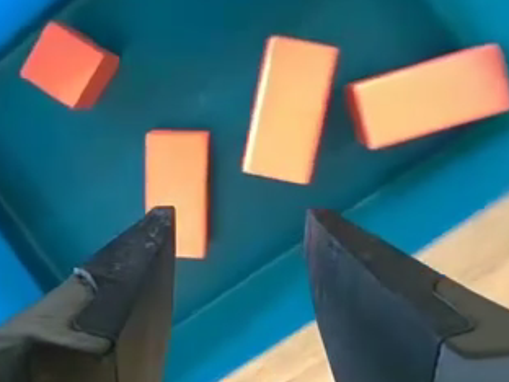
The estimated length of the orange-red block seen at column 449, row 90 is seven centimetres.
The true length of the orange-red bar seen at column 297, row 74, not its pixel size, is six centimetres.
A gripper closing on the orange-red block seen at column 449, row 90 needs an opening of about three centimetres.
